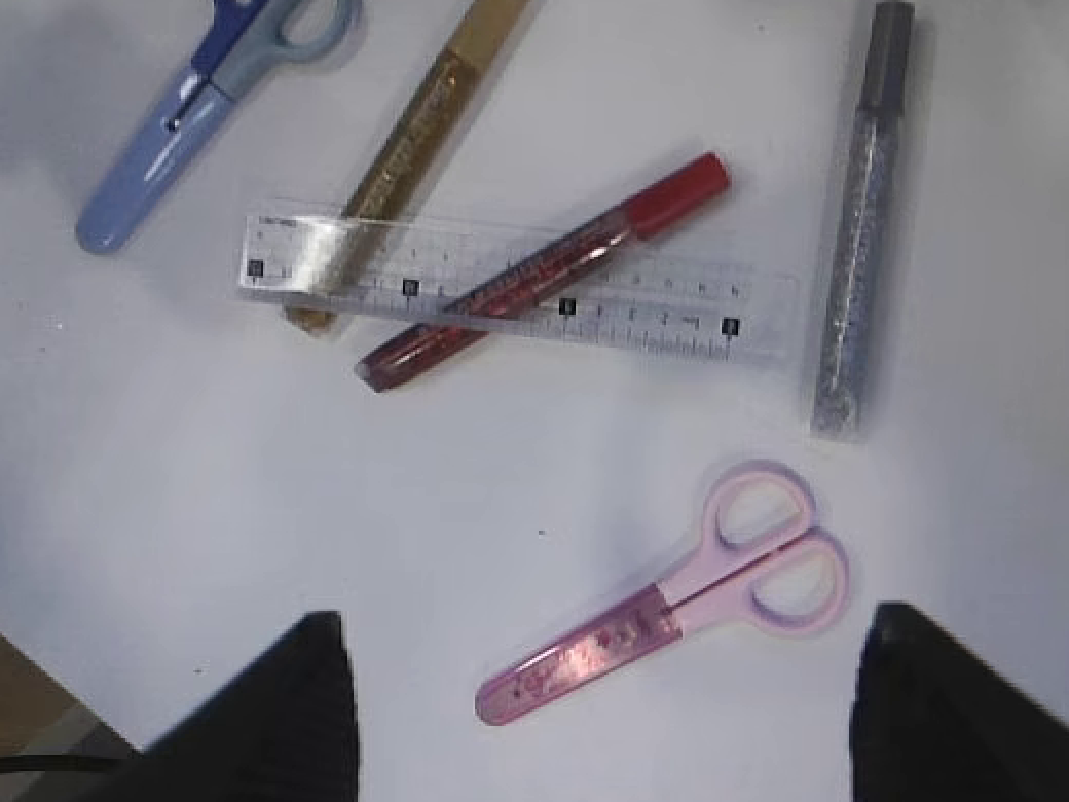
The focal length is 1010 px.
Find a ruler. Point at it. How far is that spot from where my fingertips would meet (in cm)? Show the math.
Where the fingertips would meet: pixel (599, 635), depth ≈ 12.1 cm
Ruler: pixel (652, 303), depth ≈ 30.4 cm
Forward = object depth - fingertip depth = 30.4 - 12.1 = 18.3 cm
Right of the fingertips ≈ 1.4 cm
Down from the fingertips ≈ -6.2 cm
Distance = √(forward² + right² + down²) = √(18.3² + 1.4² + (-6.2)²) = 19.4 cm
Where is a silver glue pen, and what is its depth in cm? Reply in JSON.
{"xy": [872, 159], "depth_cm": 30.2}
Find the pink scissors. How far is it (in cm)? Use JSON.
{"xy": [716, 580], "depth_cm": 31.0}
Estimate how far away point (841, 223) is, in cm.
30.4
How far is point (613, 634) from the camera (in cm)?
31.2
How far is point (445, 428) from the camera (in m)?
0.326
